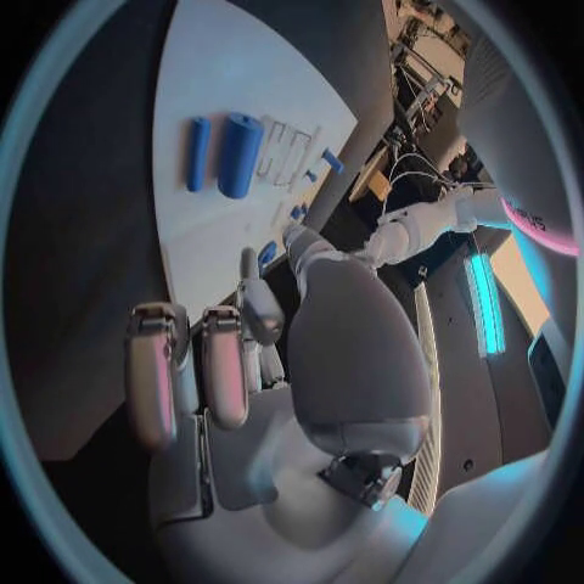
I'd like the distance from the camera to the thick blue cylinder at (242, 139).
approximately 106 millimetres
Guess the length of the thick blue cylinder at (242, 139).
approximately 62 millimetres
